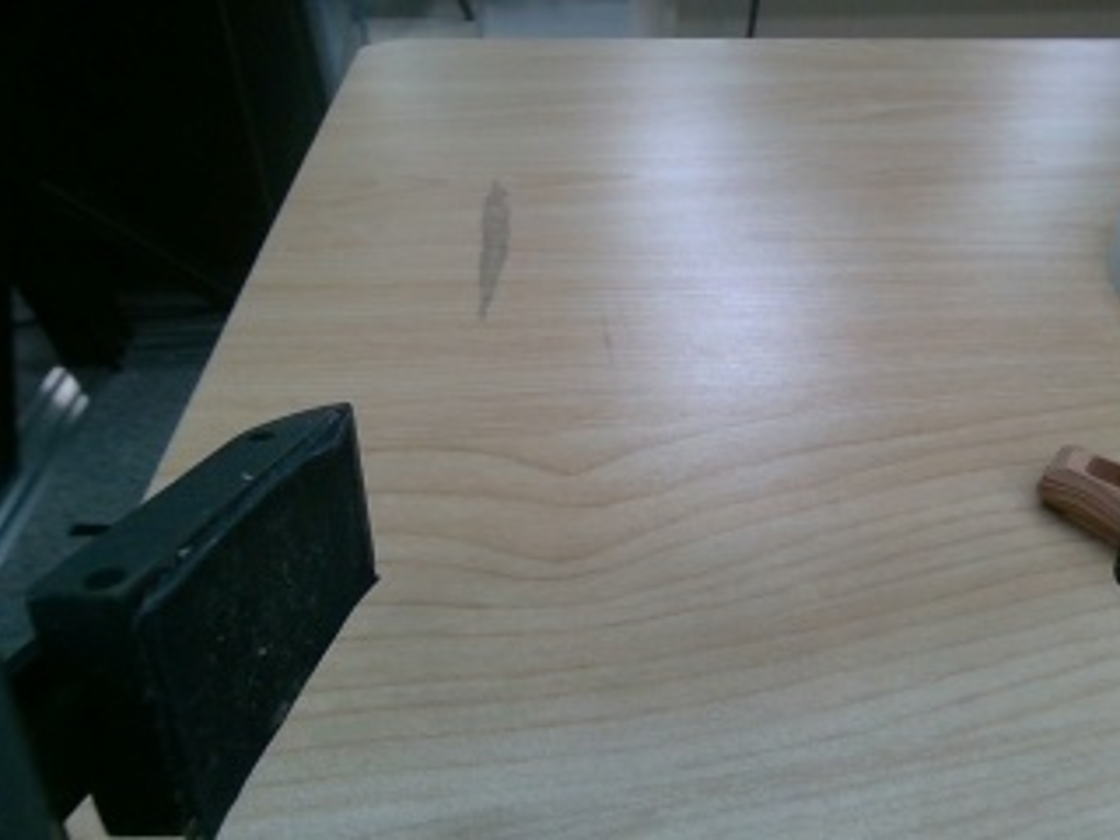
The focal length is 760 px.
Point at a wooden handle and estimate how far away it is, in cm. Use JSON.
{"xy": [1083, 484], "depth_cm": 16.3}
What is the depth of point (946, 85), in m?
0.399
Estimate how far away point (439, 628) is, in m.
0.142
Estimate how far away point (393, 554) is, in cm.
15.5
